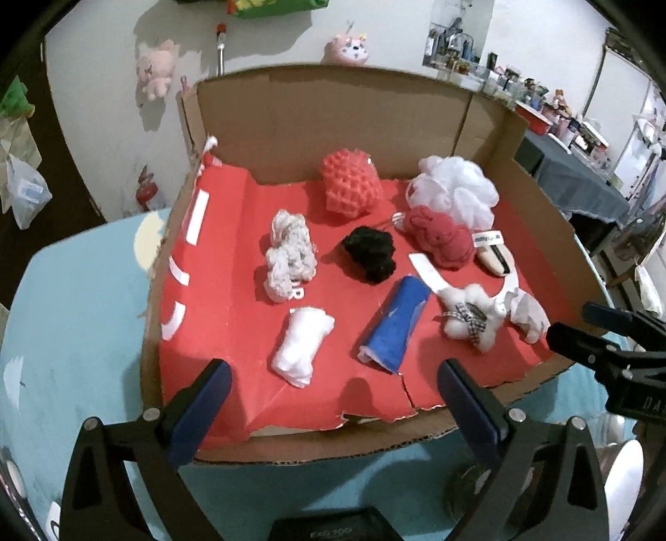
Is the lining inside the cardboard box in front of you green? No, it's red.
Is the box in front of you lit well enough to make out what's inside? Yes, it's clearly lit.
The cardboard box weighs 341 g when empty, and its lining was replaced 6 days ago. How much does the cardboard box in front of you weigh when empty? The empty cardboard box weighs 341 g.
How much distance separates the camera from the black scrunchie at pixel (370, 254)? About 18.0 cm
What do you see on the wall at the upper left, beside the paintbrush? It's a small pink plush animal.
